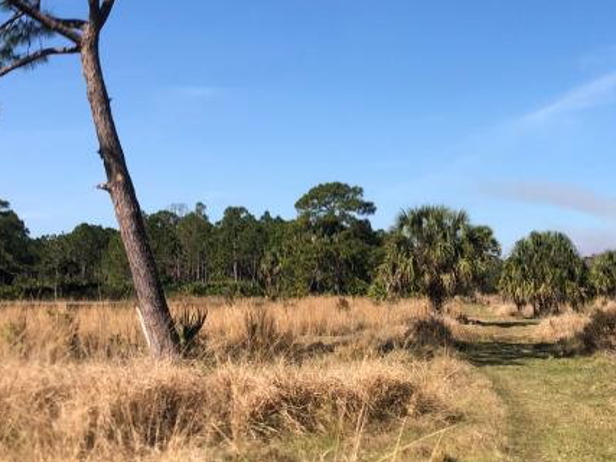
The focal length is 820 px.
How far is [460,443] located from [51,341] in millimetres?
7381

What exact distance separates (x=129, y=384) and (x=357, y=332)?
11267 millimetres

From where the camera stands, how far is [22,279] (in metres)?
71.6

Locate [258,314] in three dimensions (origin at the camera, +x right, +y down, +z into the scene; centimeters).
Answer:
(-101, 183, 1883)

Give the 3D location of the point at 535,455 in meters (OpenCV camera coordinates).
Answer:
(2.31, 2.27, 8.20)

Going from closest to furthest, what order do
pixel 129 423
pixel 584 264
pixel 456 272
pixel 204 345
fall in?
pixel 129 423 → pixel 204 345 → pixel 456 272 → pixel 584 264

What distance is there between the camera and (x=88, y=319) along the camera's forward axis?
17211 millimetres

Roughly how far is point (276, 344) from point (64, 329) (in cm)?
379

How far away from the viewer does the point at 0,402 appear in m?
8.04

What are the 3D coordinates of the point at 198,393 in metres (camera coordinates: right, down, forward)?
(-1.11, 1.71, 9.13)

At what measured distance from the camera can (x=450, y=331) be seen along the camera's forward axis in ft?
72.5

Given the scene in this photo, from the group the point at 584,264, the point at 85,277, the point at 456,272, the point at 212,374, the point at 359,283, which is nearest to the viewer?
the point at 212,374

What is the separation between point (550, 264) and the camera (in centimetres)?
3772

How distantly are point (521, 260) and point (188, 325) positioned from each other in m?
27.4

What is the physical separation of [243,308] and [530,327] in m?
11.6

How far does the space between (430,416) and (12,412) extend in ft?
14.7

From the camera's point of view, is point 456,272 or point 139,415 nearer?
point 139,415

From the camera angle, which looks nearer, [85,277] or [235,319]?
[235,319]

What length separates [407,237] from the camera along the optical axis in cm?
2710

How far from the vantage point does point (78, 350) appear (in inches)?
548

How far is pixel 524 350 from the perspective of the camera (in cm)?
1935

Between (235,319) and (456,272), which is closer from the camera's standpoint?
(235,319)

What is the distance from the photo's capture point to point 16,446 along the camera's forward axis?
7.15 meters
